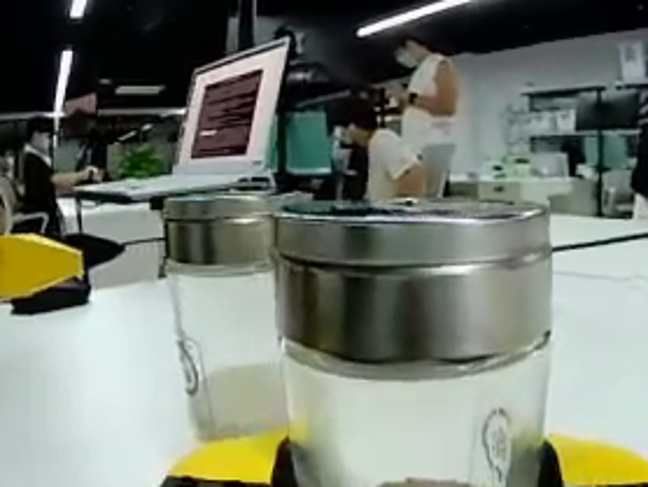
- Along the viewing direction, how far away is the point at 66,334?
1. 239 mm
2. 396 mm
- 2.
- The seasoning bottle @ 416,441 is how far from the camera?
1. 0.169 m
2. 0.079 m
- 2.
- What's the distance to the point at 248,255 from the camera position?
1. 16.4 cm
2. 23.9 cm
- 1.
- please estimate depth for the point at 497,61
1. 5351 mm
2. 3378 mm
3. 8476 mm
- 1.
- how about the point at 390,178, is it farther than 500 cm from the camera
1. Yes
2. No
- 2.
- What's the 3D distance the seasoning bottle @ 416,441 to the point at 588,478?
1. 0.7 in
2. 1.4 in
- 2.
